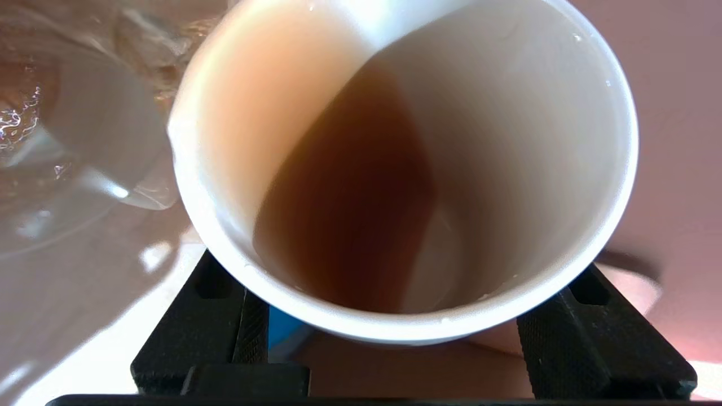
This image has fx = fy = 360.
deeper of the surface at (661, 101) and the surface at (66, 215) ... the surface at (661, 101)
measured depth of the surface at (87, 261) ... 17.5 centimeters
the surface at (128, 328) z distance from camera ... 19.6 centimeters
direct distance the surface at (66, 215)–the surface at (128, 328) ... 6.9 centimeters
